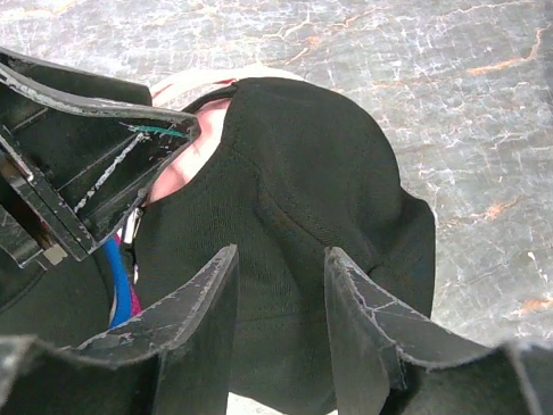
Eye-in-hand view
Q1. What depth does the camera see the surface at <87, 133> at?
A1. 18.1 cm.

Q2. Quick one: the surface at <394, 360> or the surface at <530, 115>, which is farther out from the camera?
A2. The surface at <530, 115>.

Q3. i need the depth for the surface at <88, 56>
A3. 54.6 cm.

